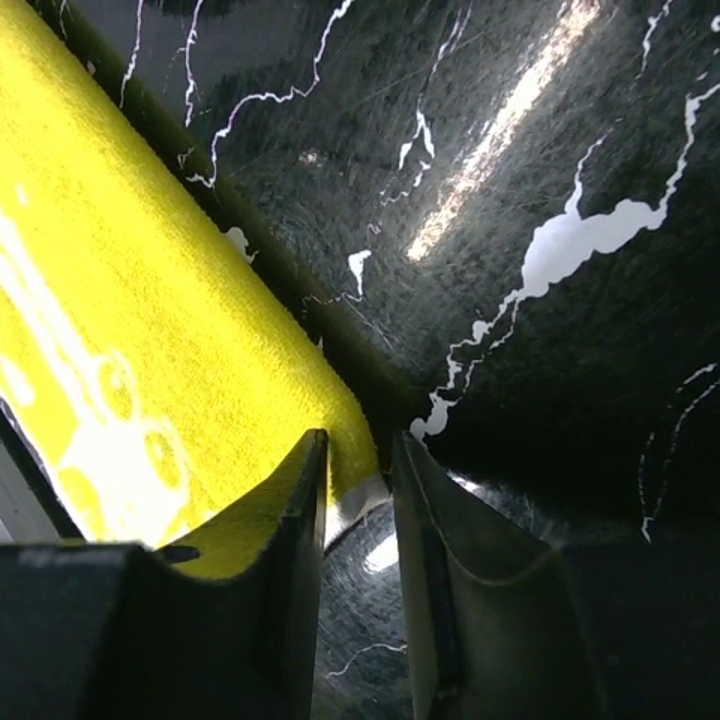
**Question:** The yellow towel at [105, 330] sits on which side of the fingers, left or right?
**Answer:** left

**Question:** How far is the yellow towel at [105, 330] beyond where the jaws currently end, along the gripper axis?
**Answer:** 7.6 centimetres

